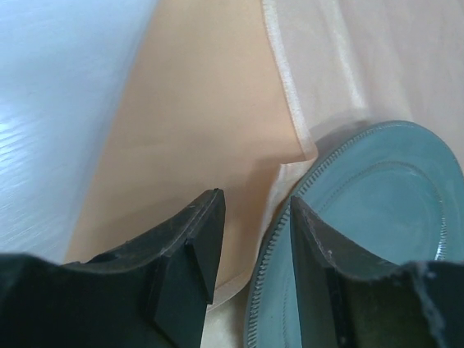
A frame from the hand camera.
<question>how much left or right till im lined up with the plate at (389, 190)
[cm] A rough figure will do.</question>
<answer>Around 9 cm to the right.</answer>
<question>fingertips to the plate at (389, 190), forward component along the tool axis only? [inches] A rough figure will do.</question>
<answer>2 in or so.</answer>
